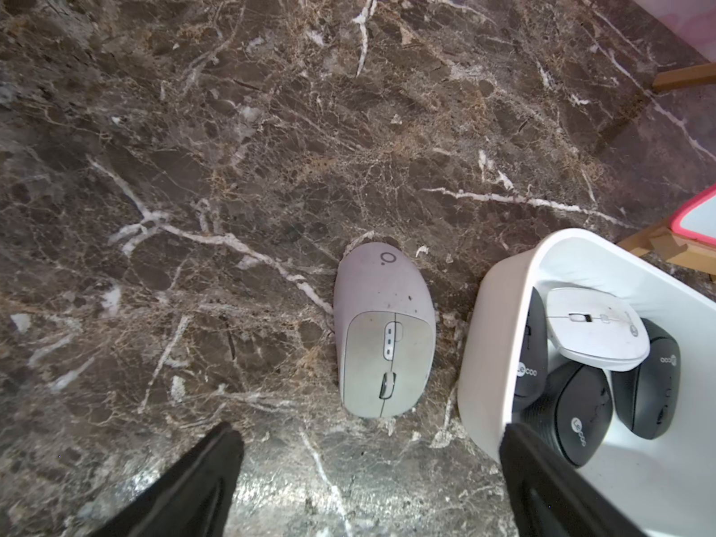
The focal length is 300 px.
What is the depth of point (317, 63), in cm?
22.8
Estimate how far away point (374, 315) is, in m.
0.180
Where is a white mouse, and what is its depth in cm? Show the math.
Position in the image: (597, 332)
Edges: (546, 316), (649, 341)
Apparent size = √((649 − 546)² + (341 − 316)²) = 106 px
Physical size ≈ 8.6 cm
Depth = focal length × physical size ÷ apparent size = 300 × 8.6 ÷ 106 = 24.3 cm
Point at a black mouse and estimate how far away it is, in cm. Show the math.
Position in the image: (645, 386)
Edges: (625, 425), (674, 340)
Apparent size = √((674 − 625)² + (425 − 340)²) = 98 px
Physical size ≈ 8.3 cm
Depth = focal length × physical size ÷ apparent size = 300 × 8.3 ÷ 98 = 25.4 cm
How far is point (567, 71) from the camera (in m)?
0.316
